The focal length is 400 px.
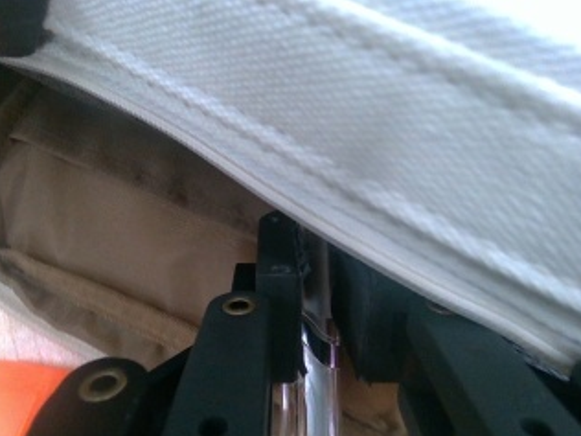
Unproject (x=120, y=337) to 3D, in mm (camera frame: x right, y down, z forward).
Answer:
(-49, 34, 113)

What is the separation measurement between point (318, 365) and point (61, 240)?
8.9 cm

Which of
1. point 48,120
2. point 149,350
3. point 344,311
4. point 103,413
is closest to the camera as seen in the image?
point 103,413

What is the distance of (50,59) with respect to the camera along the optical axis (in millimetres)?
61

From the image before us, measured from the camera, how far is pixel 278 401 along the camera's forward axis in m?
0.083

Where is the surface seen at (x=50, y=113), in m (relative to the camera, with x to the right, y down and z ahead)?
(-0.082, -0.036, 0.133)

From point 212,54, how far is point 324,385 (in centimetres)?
6.6

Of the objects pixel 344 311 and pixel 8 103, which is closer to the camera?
pixel 344 311

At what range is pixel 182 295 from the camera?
0.382 ft

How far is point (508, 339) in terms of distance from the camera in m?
0.063

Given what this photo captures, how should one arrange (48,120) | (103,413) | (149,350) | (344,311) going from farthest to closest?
(48,120)
(149,350)
(344,311)
(103,413)

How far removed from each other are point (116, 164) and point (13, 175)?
35 mm

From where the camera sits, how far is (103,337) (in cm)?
11.3

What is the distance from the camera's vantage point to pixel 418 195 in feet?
0.188

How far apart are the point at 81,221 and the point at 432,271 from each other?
0.106m

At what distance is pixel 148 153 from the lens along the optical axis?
5.02 inches

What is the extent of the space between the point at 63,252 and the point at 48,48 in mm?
77

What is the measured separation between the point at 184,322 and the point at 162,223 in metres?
0.032

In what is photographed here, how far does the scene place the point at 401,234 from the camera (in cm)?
6.1

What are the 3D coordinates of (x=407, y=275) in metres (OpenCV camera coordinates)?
(0.019, 0.009, 0.064)

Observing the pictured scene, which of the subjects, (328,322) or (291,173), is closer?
(291,173)

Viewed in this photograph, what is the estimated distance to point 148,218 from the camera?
12.3 centimetres

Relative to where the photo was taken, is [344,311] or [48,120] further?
[48,120]
